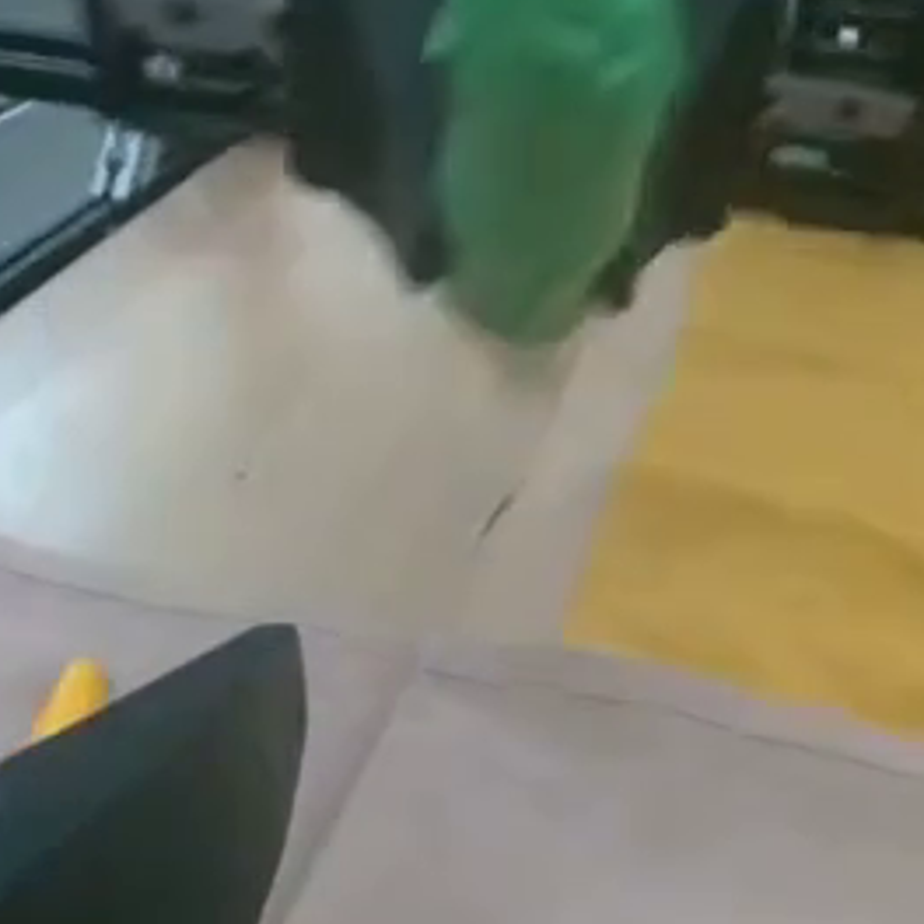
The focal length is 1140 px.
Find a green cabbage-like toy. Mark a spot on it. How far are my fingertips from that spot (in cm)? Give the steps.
Where the fingertips would meet: at (668, 713), depth ≈ 10.9 cm
Green cabbage-like toy: at (558, 47), depth ≈ 14.1 cm
Ahead = object depth - fingertip depth = 14.1 - 10.9 = 3.2 cm
Right of the fingertips ≈ -1.0 cm
Down from the fingertips ≈ -7.7 cm
Total distance = sqrt(ahead^2 + right^2 + down^2) = sqrt(3.2^2 + (-1.0)^2 + (-7.7)^2) = 8.4 cm
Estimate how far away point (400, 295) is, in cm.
49.3
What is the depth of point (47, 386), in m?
0.418
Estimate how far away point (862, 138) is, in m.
0.549
